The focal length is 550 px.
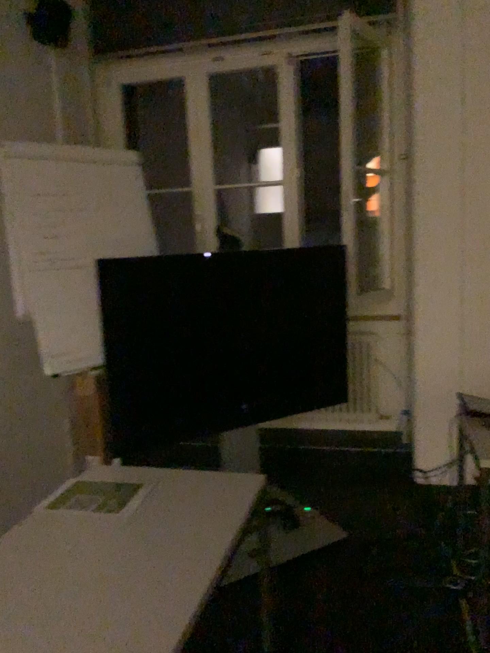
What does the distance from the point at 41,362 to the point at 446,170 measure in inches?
91.3

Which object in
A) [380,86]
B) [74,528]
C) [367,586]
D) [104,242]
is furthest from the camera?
[380,86]

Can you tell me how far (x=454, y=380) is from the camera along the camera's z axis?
9.90ft

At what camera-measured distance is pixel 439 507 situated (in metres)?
2.83

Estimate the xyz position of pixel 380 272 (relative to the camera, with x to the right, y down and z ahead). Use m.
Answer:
(0.88, -0.30, 3.55)

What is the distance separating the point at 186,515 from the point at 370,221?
2.47 m

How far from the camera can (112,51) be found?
143 inches

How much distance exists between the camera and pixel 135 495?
159 centimetres

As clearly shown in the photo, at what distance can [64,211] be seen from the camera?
259 cm

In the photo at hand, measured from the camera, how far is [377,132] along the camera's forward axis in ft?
11.3

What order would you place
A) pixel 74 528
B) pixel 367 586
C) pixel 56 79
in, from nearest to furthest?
pixel 74 528 → pixel 367 586 → pixel 56 79

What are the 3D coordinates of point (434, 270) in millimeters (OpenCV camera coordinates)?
(1032, -266, 2977)

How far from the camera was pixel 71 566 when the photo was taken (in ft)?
4.13

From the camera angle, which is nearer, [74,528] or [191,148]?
[74,528]

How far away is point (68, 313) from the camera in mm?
2547

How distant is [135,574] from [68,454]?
2.19 m

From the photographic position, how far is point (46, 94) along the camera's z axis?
3100mm

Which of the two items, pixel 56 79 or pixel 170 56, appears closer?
pixel 56 79

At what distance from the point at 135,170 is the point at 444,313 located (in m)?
1.83

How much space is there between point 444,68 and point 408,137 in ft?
1.57

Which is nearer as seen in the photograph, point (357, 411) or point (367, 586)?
point (367, 586)

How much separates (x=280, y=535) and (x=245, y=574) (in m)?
0.34

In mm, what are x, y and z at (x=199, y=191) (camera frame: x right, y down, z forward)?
(-305, -870, 3721)
